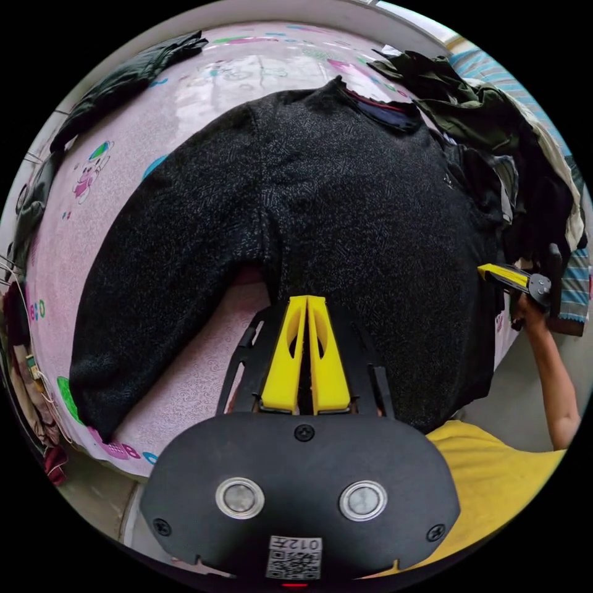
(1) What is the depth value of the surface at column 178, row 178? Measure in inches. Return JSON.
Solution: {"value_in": 5}
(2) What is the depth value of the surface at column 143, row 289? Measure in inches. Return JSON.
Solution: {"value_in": 6}
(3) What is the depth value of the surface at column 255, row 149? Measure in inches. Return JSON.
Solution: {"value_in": 6}
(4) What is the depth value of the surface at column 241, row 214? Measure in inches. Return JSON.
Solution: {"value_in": 6}
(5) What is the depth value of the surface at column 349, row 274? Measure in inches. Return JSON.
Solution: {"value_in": 7}
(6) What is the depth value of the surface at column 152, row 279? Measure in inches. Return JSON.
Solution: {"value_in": 6}
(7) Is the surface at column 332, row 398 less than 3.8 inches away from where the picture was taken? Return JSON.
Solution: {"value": true}
